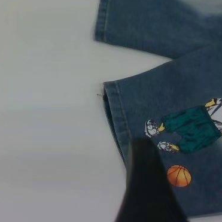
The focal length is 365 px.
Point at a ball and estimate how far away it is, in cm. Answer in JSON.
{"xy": [178, 176], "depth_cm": 44.2}
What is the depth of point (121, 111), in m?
0.493
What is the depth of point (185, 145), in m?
0.464
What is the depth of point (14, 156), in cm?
46.6
